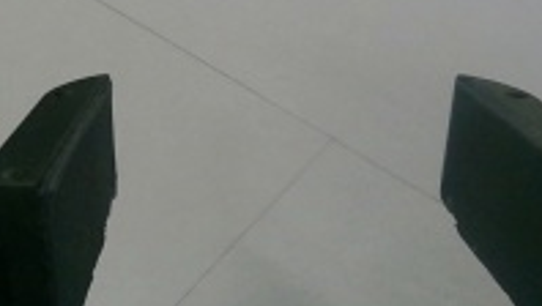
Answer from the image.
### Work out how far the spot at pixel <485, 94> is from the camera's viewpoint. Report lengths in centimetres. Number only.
9.5

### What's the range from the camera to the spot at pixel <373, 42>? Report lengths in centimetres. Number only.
21.2

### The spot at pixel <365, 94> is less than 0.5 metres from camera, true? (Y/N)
Y

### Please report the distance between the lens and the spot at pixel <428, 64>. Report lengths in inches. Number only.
8.0

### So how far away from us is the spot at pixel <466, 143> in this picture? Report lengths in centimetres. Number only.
9.8

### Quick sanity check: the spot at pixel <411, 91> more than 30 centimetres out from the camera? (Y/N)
N

